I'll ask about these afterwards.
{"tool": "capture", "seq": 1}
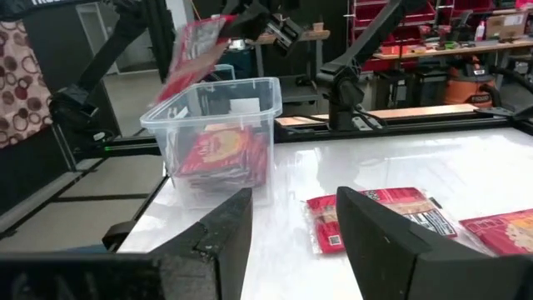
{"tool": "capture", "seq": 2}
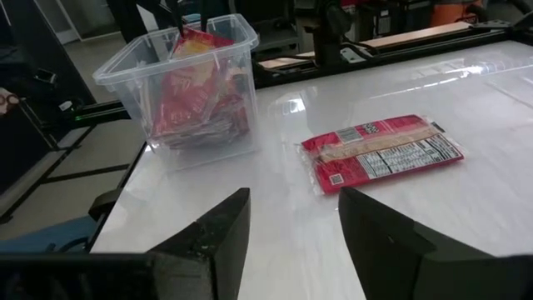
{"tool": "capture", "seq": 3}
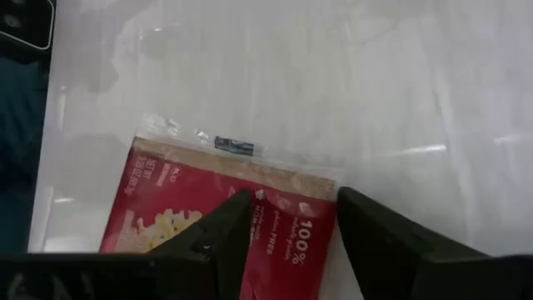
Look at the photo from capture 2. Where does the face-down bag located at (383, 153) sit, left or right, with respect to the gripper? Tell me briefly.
Right, no doubt.
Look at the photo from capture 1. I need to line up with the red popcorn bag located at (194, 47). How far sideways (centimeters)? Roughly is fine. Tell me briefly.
Close to 12 centimeters to the left.
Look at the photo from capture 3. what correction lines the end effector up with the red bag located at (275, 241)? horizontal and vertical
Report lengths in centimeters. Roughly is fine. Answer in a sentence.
Move 1 centimeter to the left and 1 centimeter down to align with the red bag located at (275, 241).
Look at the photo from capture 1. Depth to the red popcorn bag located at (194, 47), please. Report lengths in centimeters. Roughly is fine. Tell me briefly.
It's roughly 38 centimeters from the lens.
